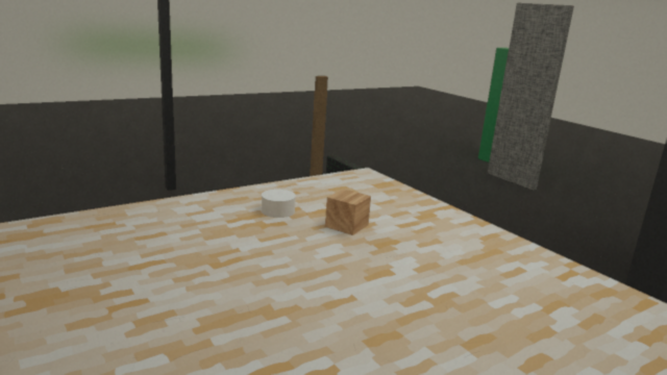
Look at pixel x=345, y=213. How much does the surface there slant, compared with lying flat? ~90°
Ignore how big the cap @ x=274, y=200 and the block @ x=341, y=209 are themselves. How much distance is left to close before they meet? ~0.06 meters
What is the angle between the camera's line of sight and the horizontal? ~19°
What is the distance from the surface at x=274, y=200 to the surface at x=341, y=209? ~0.11 meters
